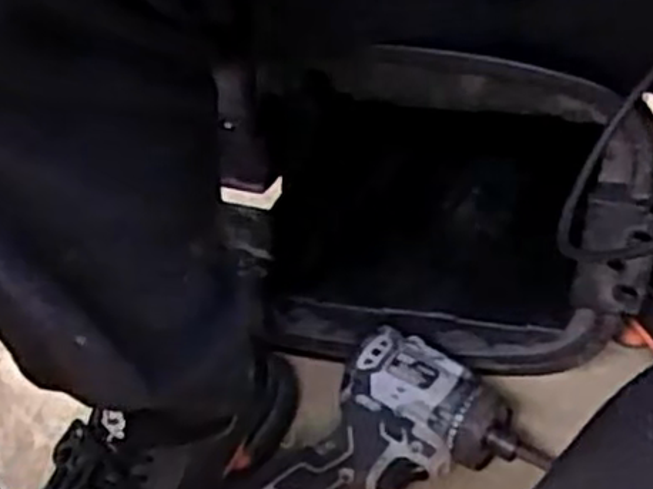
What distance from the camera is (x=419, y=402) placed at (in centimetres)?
56.6

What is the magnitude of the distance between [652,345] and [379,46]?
0.27 m

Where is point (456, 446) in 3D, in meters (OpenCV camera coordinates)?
(0.078, 0.120, 0.555)

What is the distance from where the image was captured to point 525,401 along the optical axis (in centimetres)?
61.3

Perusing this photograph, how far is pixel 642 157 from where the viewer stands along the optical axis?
0.50 meters

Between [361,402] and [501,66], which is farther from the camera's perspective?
[361,402]

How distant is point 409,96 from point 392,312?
0.542 feet

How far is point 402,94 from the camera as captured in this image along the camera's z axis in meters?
0.52

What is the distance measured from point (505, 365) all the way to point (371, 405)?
106mm

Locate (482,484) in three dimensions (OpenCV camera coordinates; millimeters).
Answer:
(96, 147, 571)

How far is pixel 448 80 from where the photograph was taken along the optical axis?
504 mm

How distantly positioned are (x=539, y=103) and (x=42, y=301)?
0.29 m

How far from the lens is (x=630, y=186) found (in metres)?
0.51

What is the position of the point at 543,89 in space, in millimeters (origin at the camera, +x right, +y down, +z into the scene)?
(117, -83, 490)

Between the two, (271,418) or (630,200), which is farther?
(271,418)

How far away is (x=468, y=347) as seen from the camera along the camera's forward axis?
2.050 feet

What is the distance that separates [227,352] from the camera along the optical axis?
463 millimetres

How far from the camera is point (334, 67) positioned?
1.664 ft

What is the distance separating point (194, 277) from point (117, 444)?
13.5 cm

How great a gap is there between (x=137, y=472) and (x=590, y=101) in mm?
311
